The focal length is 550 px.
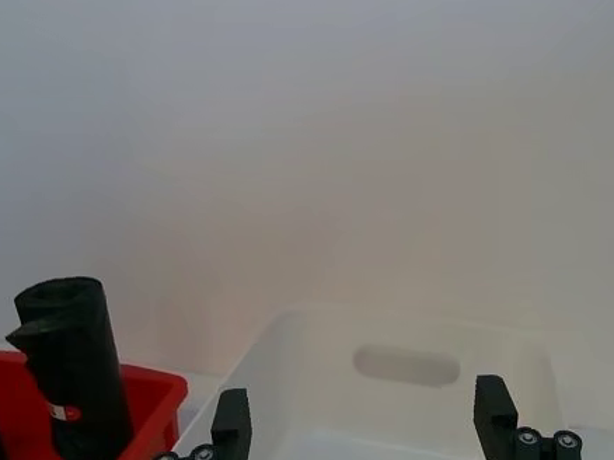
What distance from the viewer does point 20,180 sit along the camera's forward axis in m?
0.495

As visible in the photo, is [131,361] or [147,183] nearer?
[147,183]

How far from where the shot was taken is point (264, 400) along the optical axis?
1.267 ft

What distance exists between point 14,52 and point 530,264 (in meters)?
0.432

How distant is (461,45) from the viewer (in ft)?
1.166

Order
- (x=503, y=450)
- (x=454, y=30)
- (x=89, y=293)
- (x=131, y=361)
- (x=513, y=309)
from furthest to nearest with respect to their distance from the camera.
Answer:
1. (x=131, y=361)
2. (x=513, y=309)
3. (x=454, y=30)
4. (x=89, y=293)
5. (x=503, y=450)

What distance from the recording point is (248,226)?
45.0 cm

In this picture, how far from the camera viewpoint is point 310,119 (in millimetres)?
403

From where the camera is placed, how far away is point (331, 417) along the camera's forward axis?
0.431 meters

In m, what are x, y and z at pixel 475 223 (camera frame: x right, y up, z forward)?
(0.124, 0.005, 0.397)

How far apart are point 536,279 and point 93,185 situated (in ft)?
1.198

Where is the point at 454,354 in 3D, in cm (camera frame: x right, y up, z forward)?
(10.6, -8.9, 38.7)

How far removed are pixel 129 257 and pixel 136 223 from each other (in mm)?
35

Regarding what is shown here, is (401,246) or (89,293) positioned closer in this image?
(89,293)

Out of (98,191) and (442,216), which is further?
(98,191)

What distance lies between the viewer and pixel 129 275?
0.502 m

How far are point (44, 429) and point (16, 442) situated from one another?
0.078 feet

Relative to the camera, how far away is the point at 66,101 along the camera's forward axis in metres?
0.454

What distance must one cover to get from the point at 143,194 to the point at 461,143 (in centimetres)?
25.9

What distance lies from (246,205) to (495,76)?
0.690 feet

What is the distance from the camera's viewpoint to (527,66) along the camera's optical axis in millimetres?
349

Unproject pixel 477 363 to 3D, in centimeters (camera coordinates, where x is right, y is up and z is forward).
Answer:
(12.0, -9.5, 38.2)

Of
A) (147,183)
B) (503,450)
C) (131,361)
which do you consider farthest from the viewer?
(131,361)
